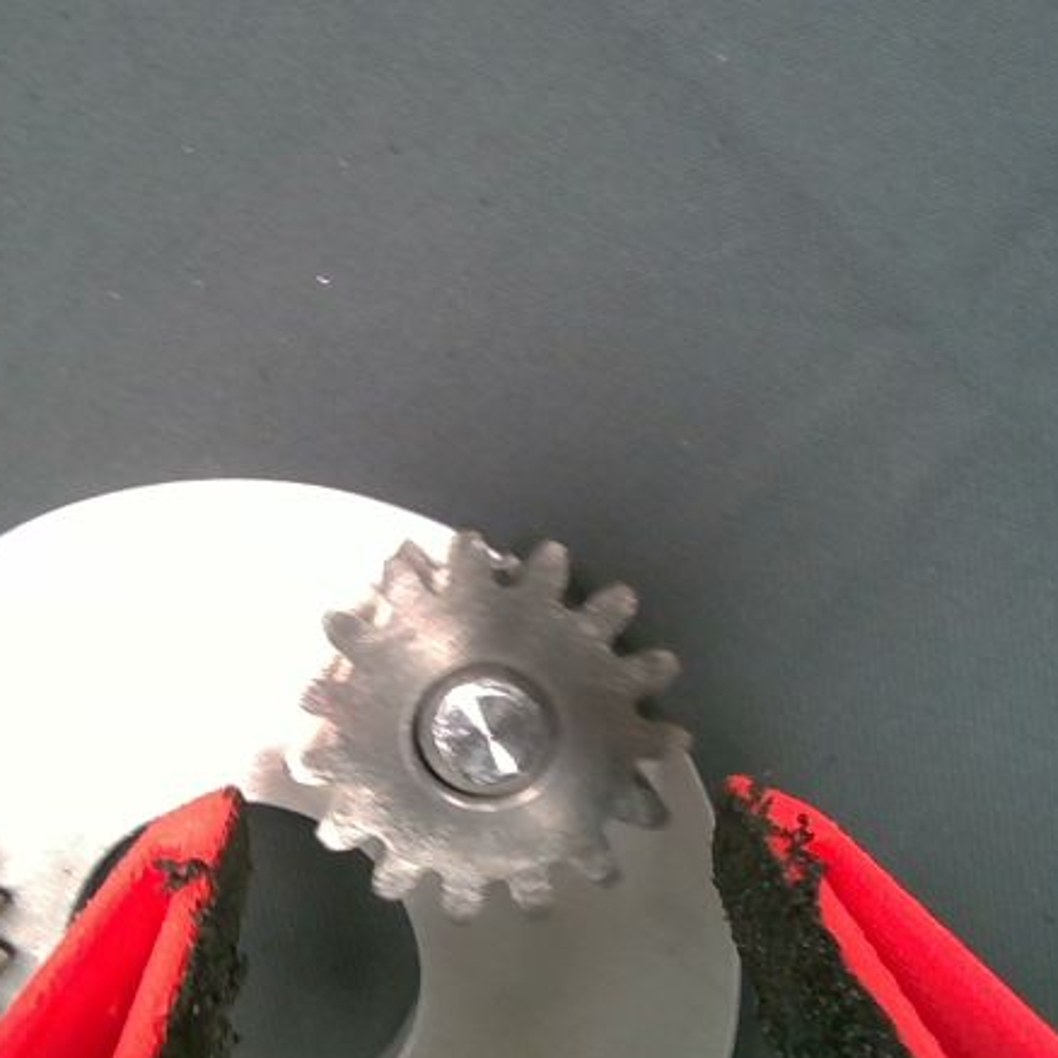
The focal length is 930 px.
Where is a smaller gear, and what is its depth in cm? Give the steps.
Position in the image: (491, 728)
Edges: (446, 904), (543, 545)
Size in pixels = sqrt((543 - 446)^2 + (904 - 545)^2) = 372 px
True size: about 3.8 cm
Distance from the camera = focal length * true size / size in pixels = 930 * 3.8 / 372 = 9.5 cm
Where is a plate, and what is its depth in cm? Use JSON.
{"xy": [56, 650], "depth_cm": 12.5}
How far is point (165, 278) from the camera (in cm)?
12.7
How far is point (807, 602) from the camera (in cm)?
12.8
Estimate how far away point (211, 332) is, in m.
0.13
